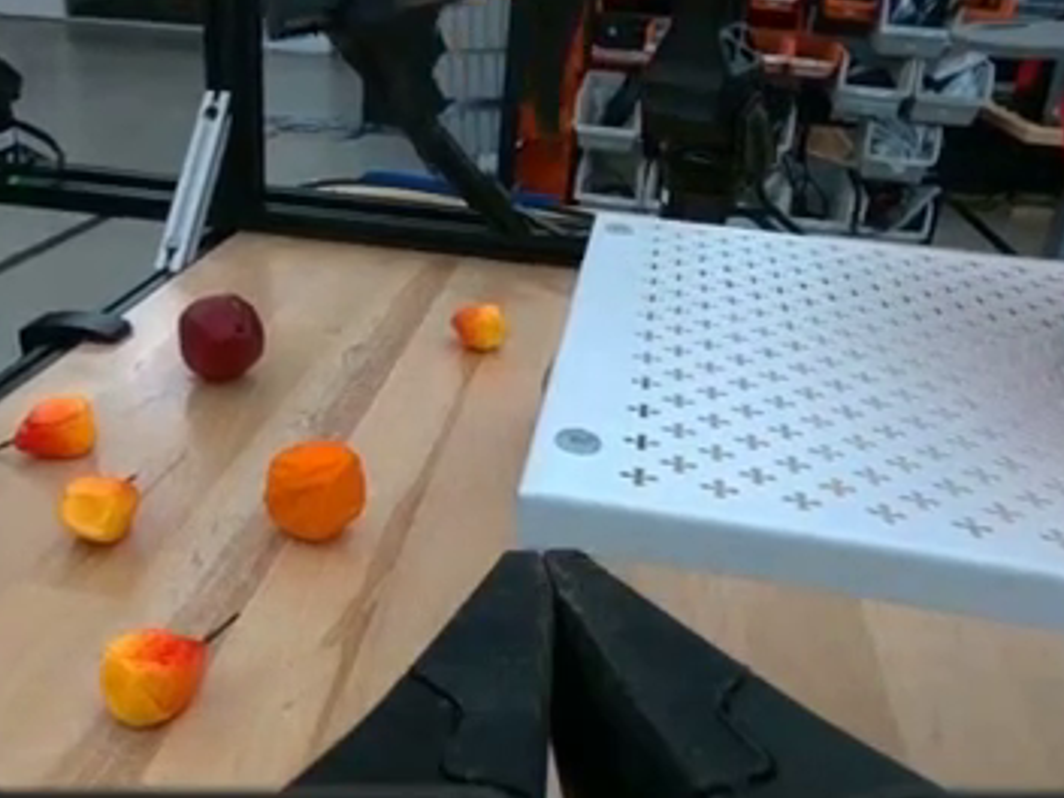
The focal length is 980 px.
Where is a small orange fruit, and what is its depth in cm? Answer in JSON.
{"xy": [312, 482], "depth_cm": 39.5}
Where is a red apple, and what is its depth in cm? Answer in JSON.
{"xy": [219, 327], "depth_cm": 53.0}
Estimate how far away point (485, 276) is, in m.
0.731
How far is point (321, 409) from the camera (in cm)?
52.1
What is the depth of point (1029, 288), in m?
0.322
